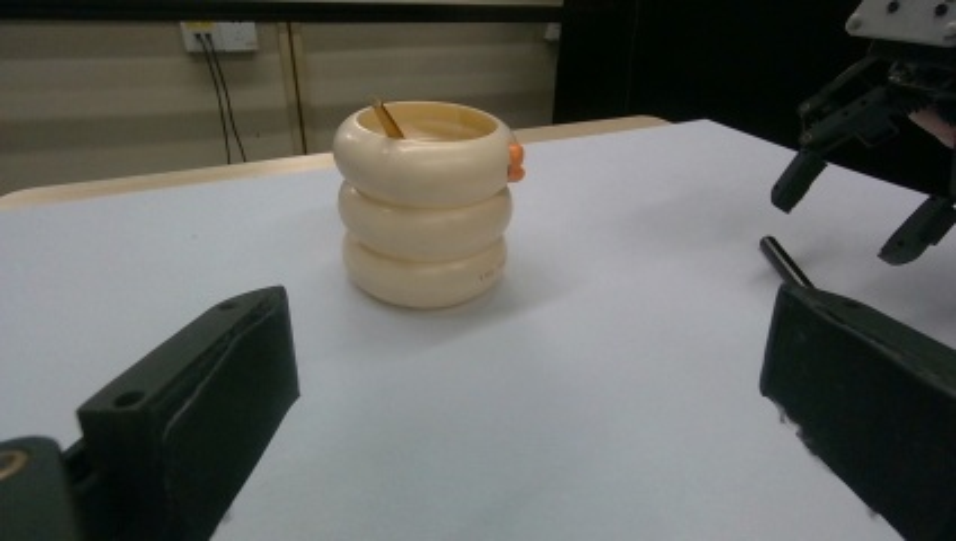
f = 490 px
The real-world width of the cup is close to 4 inches.
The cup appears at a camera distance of 10 inches.
